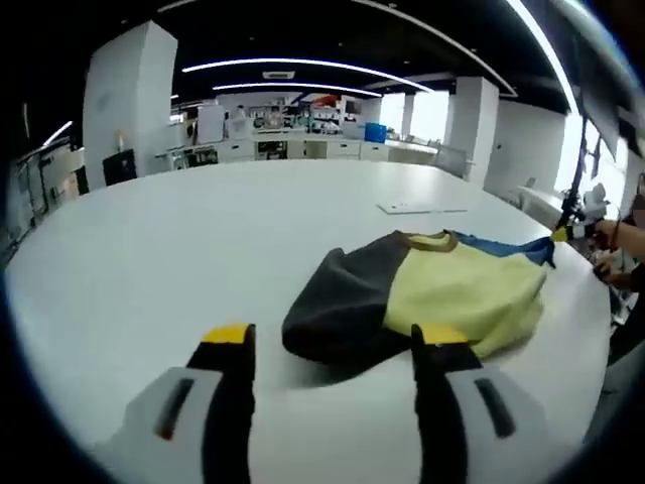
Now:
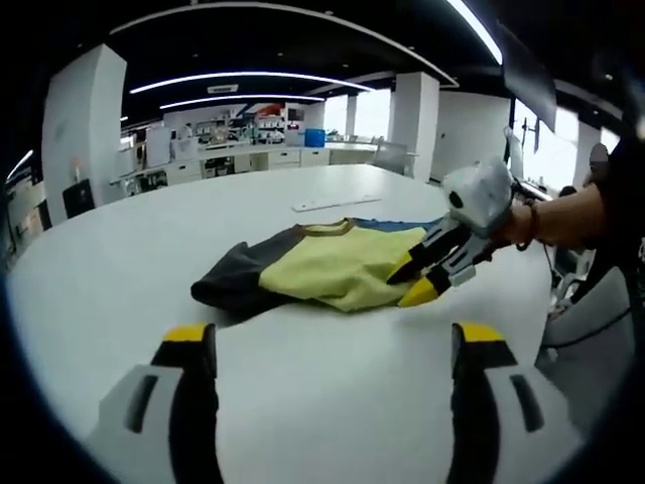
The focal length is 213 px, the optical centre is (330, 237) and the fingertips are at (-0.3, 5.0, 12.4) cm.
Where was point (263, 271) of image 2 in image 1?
[388, 299]
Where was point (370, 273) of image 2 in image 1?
[501, 310]
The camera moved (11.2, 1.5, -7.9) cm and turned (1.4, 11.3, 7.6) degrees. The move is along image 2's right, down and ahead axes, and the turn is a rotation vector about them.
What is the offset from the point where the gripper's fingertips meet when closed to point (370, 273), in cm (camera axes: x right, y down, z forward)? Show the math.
Same point in image 1: (501, 310)
Lens distortion: too large to triangulate
Estimated depth ≈ 27.3 cm
Right of the camera ≈ 5.2 cm
Down from the camera ≈ 4.8 cm
From the fingertips = (right, down, depth) - fingertips = (5.2, 4.8, 27.3) - (-0.3, 5.0, 12.4) = (5.5, -0.2, 14.9) cm
Between the fingers? no
